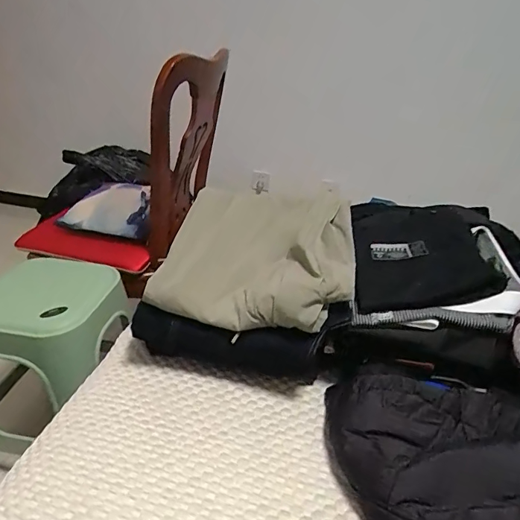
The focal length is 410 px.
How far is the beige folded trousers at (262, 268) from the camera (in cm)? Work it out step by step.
Edge pixels: (144, 289), (354, 289)
Real size ≈ 33.3 cm
Size in the image = 354 - 144 = 210 px
Depth = focal length * real size / size in the image = 410 * 33.3 / 210 = 65.0 cm
